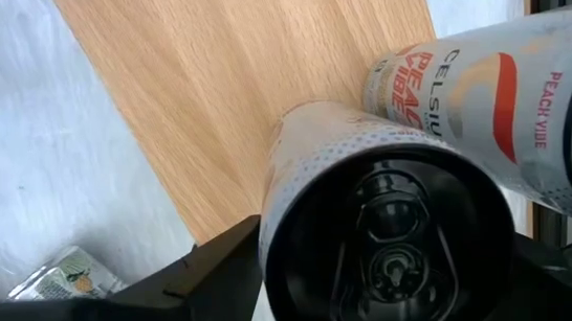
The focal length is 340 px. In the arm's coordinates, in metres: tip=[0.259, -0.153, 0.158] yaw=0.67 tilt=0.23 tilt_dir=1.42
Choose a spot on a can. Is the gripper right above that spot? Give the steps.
Can: at (532, 89)
Where the gripper would land: (358, 235)
Gap right in the picture ~ 0.033 m
Gap up in the picture ~ 0.045 m
Picture right, in the arm's axes = (cos(yaw), sin(yaw)) = (cos(0.67), sin(0.67)) = (0.784, 0.621)
Picture up, in the arm's axes = (-sin(yaw), cos(yaw)) = (-0.621, 0.784)
Move = gap right * picture right + gap up * picture up = 0.033 * (0.784, 0.621) + 0.045 * (-0.621, 0.784) = (-0.002, 0.056) m
New position = tip + move = (0.259, -0.153) + (-0.002, 0.056) = (0.257, -0.097) m
Distance to move = sqrt((-0.002)**2 + 0.056**2) = 0.056 m
Lined up (within 0.02 m)? 0.056 >= 0.02, so no
